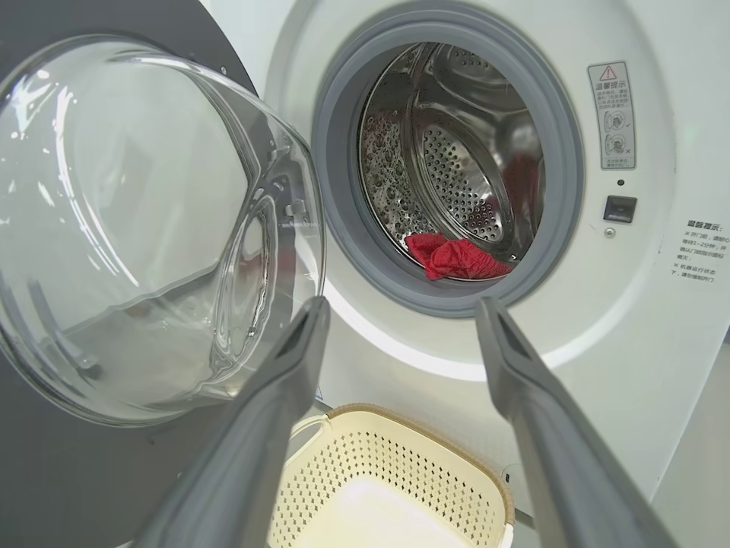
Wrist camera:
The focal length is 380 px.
Prompt: closer to camera: the clothes at pixel (455, 259) or the spot at (197, 235)?
Response: The spot at (197, 235).

Prompt: distance between the spot at (485, 485) and the clothes at pixel (455, 259) in mm?
Response: 276 millimetres.

Prompt: depth check: the spot at (262, 36) beyond the spot at (652, 348)? Write 1 for yes and 0 for no.
Response: 1

Prompt: Roughly how far is the spot at (197, 235) from the spot at (443, 380) in the actual scene in mm?
Response: 341 millimetres.

Prompt: distance from camera to the spot at (485, 485) in mm?
Response: 429 millimetres.

Prompt: Not the pixel distance, the real one: how far is the spot at (290, 116) from the spot at (652, 348) in mm?
Response: 454 millimetres.

Prompt: Of the spot at (290, 116) and the spot at (191, 292), which is a longer way from the camera?
Response: The spot at (290, 116).

Prompt: So is the spot at (443, 380) further from the camera than 970 millimetres, would you say? Write 1 for yes and 0 for no.
Response: 0

